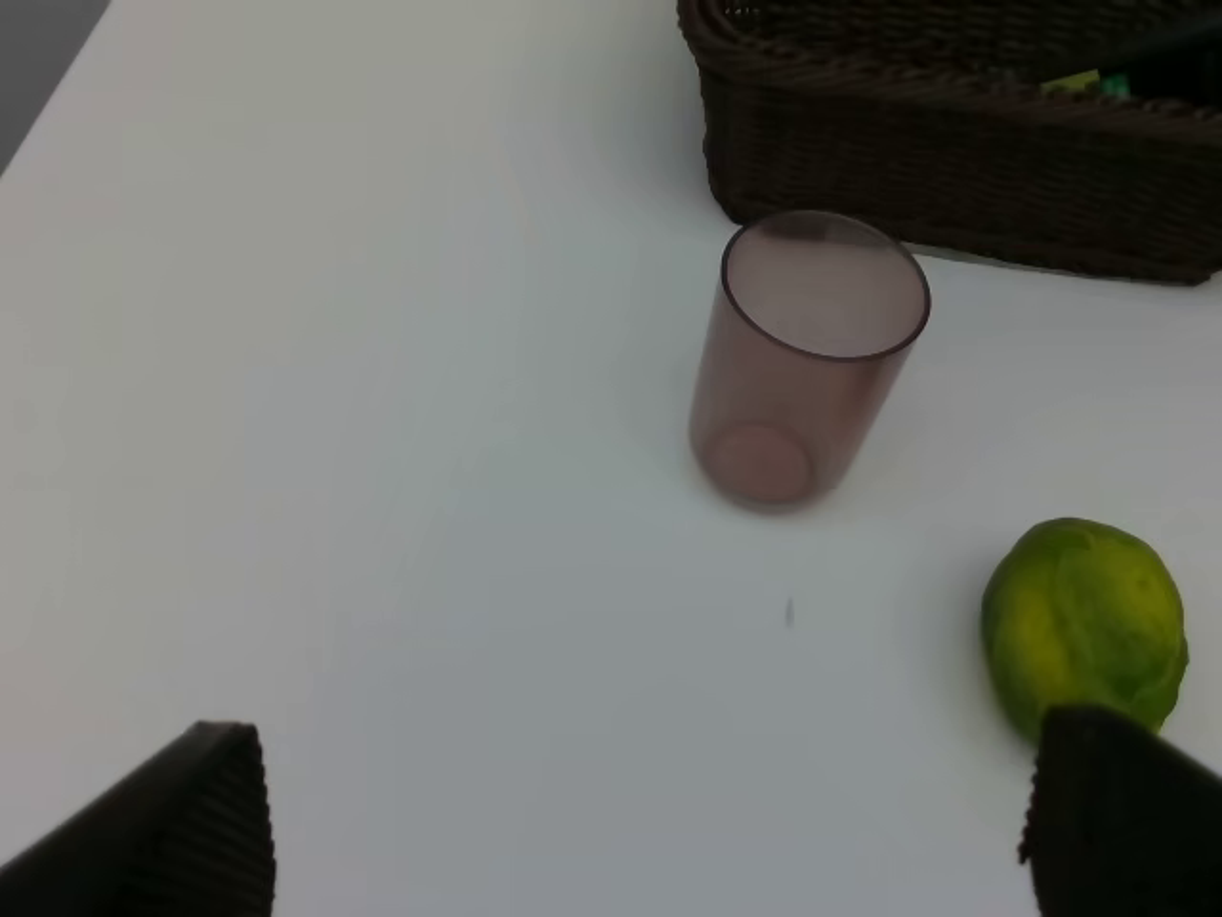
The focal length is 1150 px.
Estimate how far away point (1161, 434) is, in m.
0.481
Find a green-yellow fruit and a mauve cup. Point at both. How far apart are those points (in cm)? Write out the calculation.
Green-yellow fruit: at (1083, 621), depth ≈ 36.0 cm
Mauve cup: at (802, 363), depth ≈ 35.5 cm
Gap across the image ≈ 11.8 cm
Depth gap = 36.0 - 35.5 = 0.5 cm
Total distance = √(gap across the image² + depth gap²) = √(11.8² + 0.5²) = 11.8 cm
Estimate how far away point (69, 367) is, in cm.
44.0
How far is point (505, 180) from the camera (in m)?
0.527
